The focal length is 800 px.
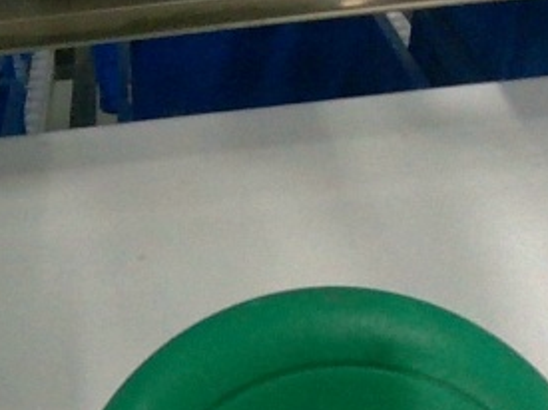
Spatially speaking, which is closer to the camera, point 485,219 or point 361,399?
point 361,399

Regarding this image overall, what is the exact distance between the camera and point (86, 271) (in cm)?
39.1

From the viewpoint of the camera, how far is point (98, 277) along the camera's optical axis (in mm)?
389

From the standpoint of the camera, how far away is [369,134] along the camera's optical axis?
467 millimetres

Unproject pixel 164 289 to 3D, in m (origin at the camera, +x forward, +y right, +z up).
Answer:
(0.384, -0.053, -0.042)

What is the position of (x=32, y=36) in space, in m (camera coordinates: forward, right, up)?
(0.367, -0.110, 0.077)

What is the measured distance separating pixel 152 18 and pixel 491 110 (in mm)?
212

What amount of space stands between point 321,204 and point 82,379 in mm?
157

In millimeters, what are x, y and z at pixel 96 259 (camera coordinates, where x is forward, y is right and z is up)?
(396, -89, -28)

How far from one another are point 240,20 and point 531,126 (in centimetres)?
18.8

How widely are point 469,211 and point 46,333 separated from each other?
222 millimetres

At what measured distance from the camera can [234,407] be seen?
0.202ft

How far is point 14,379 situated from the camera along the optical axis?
1.134 feet

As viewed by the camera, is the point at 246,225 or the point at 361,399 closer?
the point at 361,399

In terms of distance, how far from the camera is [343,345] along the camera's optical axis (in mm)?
63

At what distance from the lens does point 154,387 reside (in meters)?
0.062

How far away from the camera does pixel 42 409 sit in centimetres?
33.5

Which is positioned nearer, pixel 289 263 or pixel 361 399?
pixel 361 399

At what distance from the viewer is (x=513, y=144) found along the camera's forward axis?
462 millimetres

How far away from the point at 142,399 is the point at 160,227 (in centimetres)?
35.5
